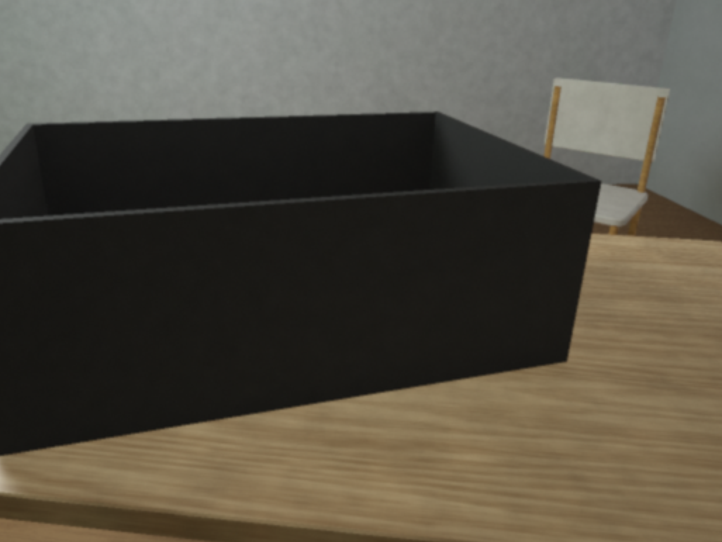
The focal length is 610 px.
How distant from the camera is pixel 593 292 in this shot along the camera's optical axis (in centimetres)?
90.0

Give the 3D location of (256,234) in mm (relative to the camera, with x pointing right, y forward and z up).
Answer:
(-92, 540, 32)

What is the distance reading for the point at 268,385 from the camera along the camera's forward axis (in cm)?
60.9

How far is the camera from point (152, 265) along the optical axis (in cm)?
52.2

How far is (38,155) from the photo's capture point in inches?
32.00

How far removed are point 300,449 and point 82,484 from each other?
188 mm

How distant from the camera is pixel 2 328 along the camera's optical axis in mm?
504

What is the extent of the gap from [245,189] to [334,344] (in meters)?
0.40

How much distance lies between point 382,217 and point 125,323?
24.8cm

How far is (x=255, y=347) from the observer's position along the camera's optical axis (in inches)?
23.10

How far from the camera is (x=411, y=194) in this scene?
1.878ft

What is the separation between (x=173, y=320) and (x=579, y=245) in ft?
1.39

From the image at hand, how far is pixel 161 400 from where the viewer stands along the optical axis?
1.898 ft

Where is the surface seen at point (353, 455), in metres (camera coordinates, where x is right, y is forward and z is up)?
(-0.007, 0.570, -0.169)

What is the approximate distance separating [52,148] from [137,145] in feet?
0.36

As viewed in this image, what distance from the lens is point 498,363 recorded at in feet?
2.28

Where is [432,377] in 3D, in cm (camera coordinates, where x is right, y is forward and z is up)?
(7.8, 67.3, -11.6)

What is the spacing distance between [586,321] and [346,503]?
44.9cm
